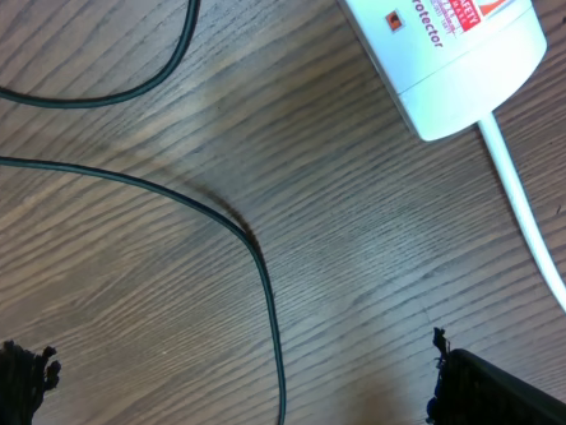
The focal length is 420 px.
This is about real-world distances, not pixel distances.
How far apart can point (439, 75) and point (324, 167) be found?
0.243 feet

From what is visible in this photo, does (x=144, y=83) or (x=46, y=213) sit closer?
(x=144, y=83)

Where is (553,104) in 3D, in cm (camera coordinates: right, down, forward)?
(13.8, -5.5, 22.5)

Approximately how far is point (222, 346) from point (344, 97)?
0.613ft

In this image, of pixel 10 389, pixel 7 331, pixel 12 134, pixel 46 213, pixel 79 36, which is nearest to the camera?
pixel 10 389

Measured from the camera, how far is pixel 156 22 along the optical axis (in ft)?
0.669

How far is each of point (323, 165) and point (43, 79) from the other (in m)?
0.161

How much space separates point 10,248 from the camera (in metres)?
0.257

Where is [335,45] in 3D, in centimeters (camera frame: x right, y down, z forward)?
(2.6, -8.4, 21.1)

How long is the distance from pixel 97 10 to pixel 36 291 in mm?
189

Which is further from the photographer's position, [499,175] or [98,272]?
[98,272]

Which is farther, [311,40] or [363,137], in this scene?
[363,137]

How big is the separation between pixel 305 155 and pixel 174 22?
97 millimetres

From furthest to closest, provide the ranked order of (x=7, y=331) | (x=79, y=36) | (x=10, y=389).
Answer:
1. (x=7, y=331)
2. (x=79, y=36)
3. (x=10, y=389)

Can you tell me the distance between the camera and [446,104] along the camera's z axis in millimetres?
197

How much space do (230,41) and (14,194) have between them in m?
0.162

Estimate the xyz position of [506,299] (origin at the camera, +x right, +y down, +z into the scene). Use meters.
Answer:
(0.141, 0.055, 0.275)

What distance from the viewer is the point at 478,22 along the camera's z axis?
18.4 cm

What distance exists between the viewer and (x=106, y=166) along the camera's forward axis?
0.771 feet

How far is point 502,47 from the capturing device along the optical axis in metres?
0.189

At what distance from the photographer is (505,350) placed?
29.2 centimetres

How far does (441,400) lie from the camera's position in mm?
98

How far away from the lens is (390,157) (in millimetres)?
235
